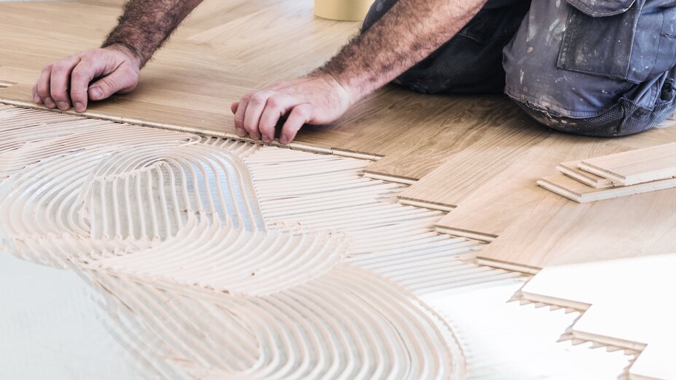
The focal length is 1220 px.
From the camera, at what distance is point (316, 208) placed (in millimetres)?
1753

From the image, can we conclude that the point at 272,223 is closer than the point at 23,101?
Yes

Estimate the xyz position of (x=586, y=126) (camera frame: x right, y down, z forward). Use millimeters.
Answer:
(425, -108, 2074)

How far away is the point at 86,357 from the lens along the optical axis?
1359 mm

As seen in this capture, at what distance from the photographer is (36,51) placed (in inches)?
98.2

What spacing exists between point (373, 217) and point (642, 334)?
46 centimetres

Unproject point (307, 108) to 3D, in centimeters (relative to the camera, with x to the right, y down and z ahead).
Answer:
(-5, -13, 197)

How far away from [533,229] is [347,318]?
1.25 feet

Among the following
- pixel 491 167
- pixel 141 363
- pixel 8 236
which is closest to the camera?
pixel 141 363

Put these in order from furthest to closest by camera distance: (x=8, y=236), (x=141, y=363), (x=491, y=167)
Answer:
1. (x=491, y=167)
2. (x=8, y=236)
3. (x=141, y=363)

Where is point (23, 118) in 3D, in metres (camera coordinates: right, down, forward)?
(-0.53, -0.12, 2.08)

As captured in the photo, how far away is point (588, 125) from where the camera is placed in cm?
207

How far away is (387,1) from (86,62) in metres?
0.56

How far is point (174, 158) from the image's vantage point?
192 centimetres

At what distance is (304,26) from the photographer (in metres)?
2.74

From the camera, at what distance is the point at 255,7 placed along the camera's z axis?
114 inches

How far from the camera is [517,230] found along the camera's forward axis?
1705 mm

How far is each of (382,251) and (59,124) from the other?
2.30 feet

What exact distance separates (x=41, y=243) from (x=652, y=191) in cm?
90

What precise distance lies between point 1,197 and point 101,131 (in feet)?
1.02

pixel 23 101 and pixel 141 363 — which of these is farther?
pixel 23 101

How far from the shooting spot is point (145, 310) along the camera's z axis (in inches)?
57.4

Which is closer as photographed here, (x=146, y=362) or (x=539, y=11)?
(x=146, y=362)
